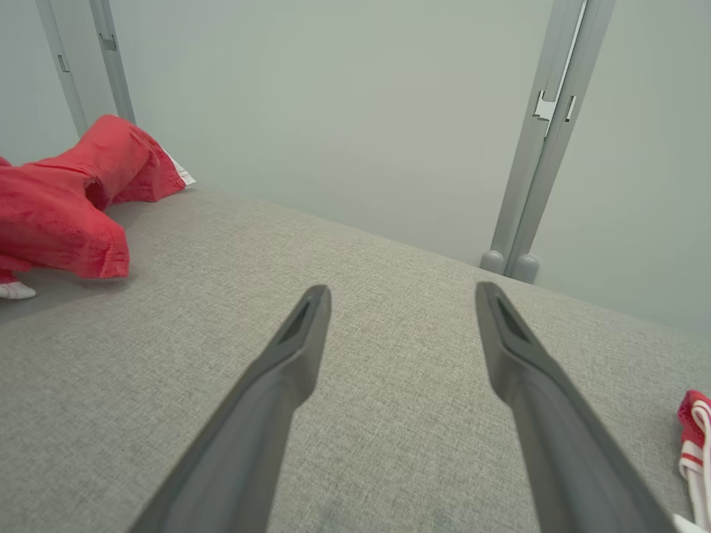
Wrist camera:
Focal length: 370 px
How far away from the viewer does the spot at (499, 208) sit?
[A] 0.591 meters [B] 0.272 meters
A
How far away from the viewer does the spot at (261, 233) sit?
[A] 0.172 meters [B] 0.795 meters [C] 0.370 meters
C
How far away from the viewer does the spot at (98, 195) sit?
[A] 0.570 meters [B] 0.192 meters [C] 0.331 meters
C
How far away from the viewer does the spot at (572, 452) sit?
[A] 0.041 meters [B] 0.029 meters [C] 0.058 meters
C
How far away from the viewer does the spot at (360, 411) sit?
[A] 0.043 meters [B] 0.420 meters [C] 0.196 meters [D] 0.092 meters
C
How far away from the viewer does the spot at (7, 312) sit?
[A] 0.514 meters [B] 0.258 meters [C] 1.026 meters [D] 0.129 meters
B
